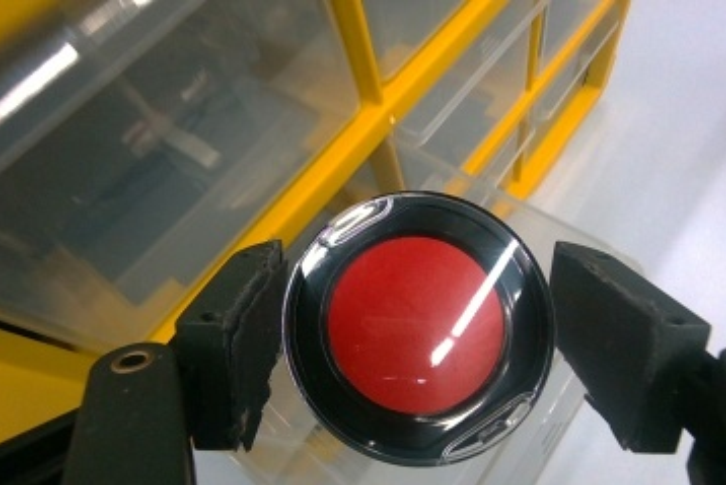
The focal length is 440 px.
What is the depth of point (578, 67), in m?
0.306
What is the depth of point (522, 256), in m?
0.087
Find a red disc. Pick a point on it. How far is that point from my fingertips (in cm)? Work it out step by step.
Where the fingertips would meet: at (416, 273), depth ≈ 11.4 cm
Red disc: at (416, 323), depth ≈ 8.3 cm
Forward = object depth − fingertip depth = 8.3 − 11.4 = -3.1 cm
Right of the fingertips ≈ -0.3 cm
Down from the fingertips ≈ 0.8 cm
Straight-line distance = √(forward² + right² + down²) = √((-3.1)² + (-0.3)² + 0.8²) = 3.2 cm
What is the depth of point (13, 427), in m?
0.082
